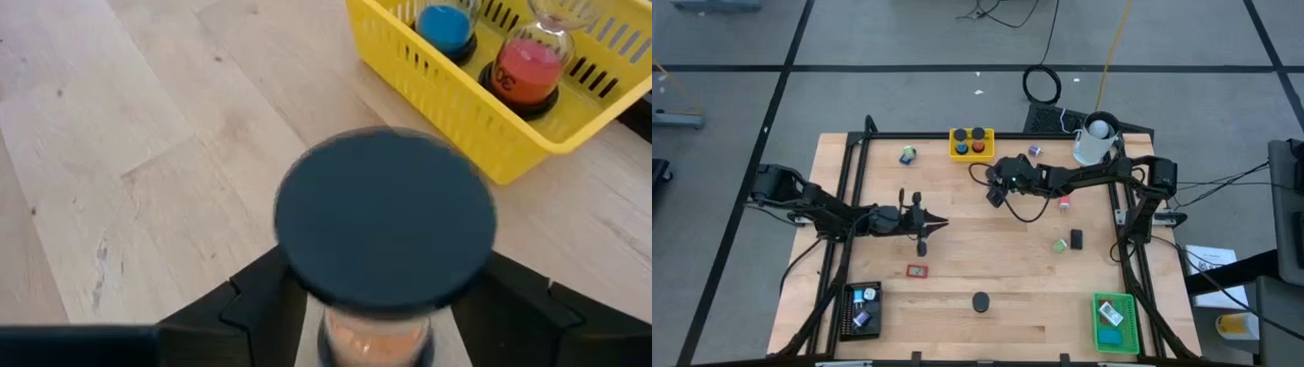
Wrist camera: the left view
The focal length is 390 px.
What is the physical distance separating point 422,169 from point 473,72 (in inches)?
7.42

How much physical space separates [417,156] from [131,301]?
159 millimetres

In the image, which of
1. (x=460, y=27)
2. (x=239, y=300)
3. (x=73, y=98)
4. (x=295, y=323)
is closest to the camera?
(x=239, y=300)

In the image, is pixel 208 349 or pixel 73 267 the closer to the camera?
pixel 208 349

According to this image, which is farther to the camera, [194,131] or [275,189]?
[194,131]

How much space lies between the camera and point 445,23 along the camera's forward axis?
22.2cm

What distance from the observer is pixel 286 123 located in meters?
0.229

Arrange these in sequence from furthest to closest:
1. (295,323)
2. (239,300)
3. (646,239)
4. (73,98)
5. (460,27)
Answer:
1. (73,98)
2. (460,27)
3. (646,239)
4. (295,323)
5. (239,300)

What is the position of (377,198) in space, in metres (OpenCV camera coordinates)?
(0.010, 0.003, 0.076)

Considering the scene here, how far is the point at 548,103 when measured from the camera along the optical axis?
0.212m

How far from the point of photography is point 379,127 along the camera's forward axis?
0.734ft

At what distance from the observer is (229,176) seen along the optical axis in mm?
212

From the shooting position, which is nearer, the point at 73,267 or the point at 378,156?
the point at 378,156

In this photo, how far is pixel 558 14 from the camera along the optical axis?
0.568ft

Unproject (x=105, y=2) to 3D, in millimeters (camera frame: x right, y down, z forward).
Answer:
(-166, -136, 292)

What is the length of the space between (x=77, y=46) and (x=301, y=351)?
0.831 ft

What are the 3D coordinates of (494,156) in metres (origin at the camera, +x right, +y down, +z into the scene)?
(0.082, -0.013, 0.184)

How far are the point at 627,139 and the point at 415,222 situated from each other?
213 mm

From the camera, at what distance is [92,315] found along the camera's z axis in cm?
17.7

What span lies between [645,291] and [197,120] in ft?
0.813

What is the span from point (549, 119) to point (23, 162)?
0.992 ft

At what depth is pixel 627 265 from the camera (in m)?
0.178

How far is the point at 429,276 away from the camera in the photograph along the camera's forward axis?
0.222 feet
